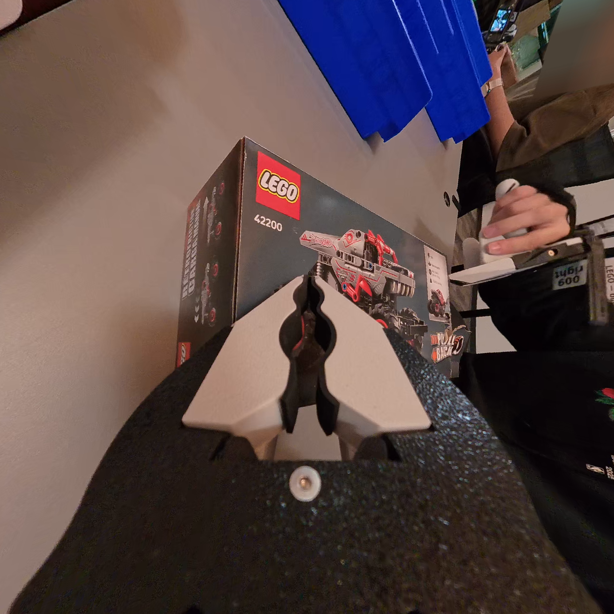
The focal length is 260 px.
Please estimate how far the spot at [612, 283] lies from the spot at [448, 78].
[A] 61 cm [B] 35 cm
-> A
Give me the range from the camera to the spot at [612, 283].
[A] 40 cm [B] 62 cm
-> B
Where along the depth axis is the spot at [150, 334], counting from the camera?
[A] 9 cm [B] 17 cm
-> B
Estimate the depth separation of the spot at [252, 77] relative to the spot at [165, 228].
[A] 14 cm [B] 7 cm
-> B
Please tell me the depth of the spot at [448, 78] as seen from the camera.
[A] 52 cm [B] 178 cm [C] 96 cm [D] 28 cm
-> A
